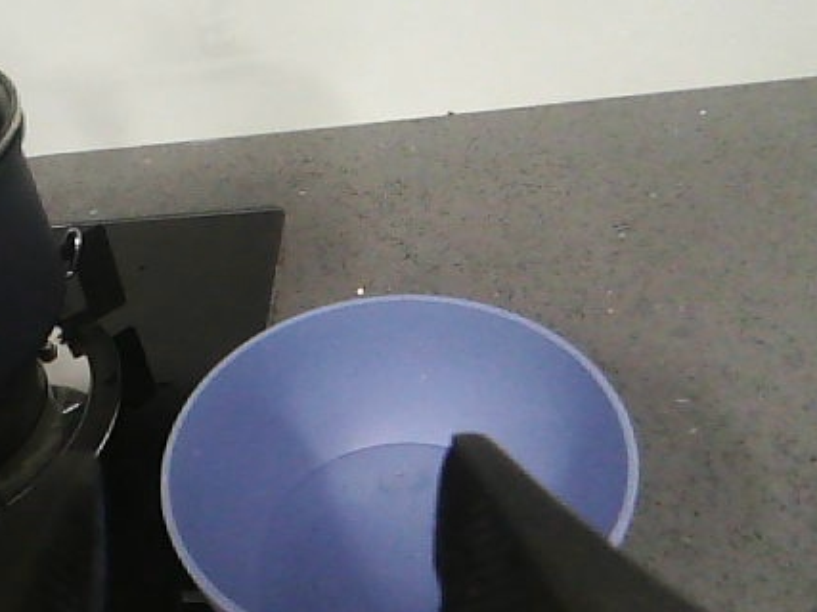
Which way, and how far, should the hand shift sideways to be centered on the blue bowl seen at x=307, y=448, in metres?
right by 0.016
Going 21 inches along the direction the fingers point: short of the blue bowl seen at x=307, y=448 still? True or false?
False.
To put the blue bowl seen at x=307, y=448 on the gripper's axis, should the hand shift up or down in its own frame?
down
